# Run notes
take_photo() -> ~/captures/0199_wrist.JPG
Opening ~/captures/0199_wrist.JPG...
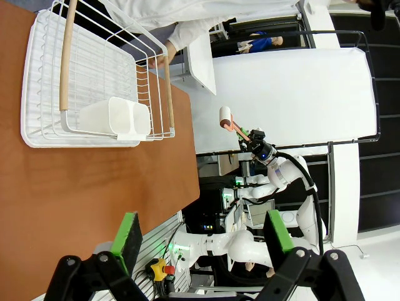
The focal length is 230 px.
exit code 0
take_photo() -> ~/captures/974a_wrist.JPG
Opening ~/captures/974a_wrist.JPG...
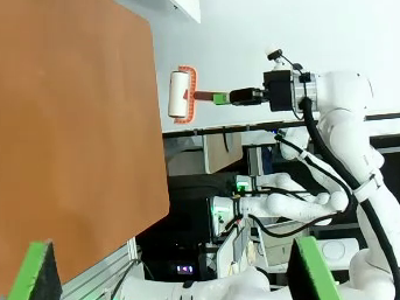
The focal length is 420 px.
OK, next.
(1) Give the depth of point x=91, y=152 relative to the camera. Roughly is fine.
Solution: It's roughly 83 cm from the lens.
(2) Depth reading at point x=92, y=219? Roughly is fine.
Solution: About 81 cm.
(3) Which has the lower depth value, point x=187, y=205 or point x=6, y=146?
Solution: Point x=6, y=146 is closer.
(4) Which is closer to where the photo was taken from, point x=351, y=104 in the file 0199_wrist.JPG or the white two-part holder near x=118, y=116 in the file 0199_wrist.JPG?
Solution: The white two-part holder near x=118, y=116 in the file 0199_wrist.JPG is nearer.
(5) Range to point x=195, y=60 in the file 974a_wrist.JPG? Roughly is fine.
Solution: Close to 196 cm.
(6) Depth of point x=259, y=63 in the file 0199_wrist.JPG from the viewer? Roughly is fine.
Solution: About 181 cm.
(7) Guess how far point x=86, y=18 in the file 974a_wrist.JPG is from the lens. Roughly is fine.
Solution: 85 cm, roughly.
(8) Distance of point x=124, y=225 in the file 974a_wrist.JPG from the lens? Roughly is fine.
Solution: Around 95 cm.
